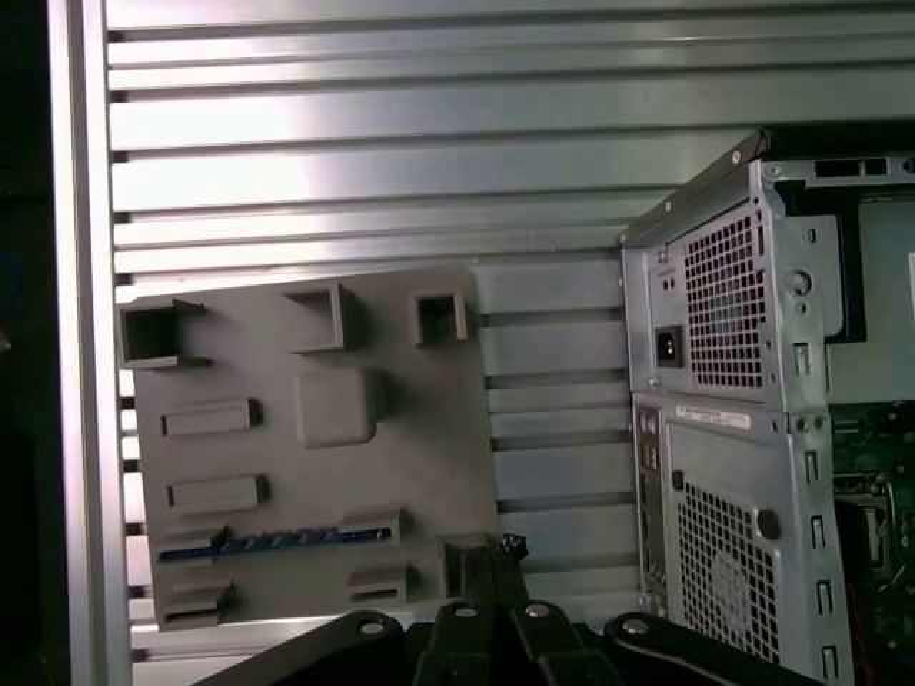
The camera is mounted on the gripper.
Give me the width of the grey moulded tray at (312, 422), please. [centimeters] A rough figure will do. 22 centimeters
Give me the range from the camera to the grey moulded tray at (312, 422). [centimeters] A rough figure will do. 21 centimeters
